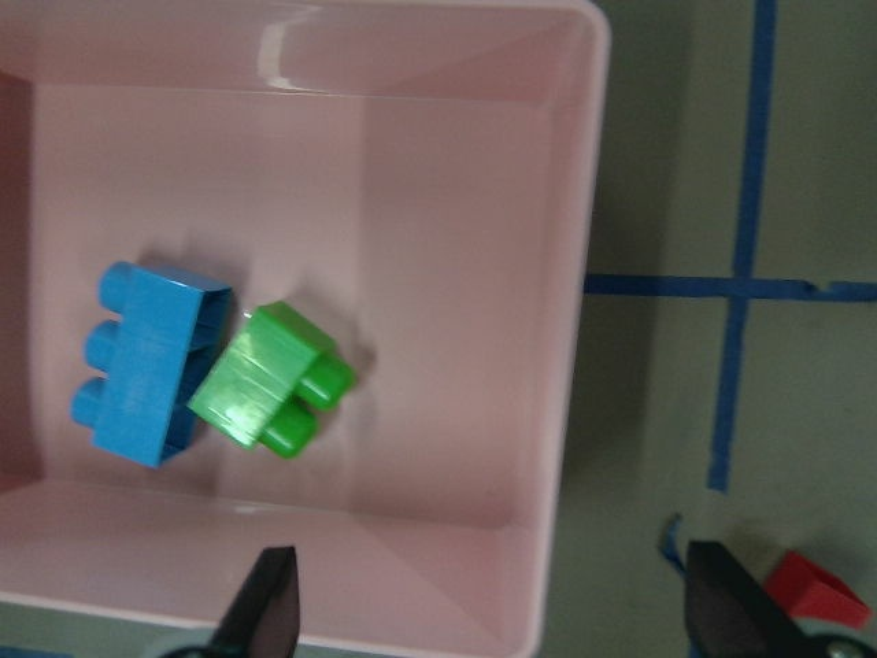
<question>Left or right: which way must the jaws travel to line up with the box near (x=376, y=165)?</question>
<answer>left</answer>
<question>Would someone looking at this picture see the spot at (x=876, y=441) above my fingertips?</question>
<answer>yes</answer>
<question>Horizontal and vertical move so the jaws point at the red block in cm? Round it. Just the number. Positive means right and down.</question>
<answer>16, 8</answer>
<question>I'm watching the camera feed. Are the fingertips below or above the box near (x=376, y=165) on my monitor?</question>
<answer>below</answer>
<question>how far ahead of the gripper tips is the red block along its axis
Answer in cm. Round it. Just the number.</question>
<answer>13</answer>
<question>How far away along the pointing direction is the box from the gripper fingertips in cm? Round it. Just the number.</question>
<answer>18</answer>
